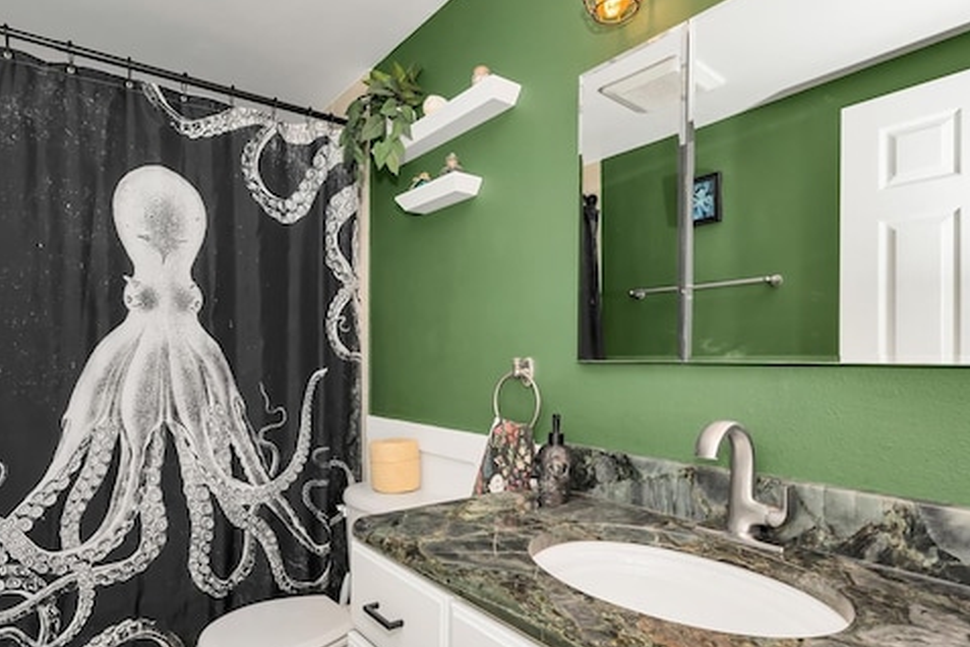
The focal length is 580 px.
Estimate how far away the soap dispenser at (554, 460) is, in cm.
131.4
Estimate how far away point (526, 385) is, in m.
1.593
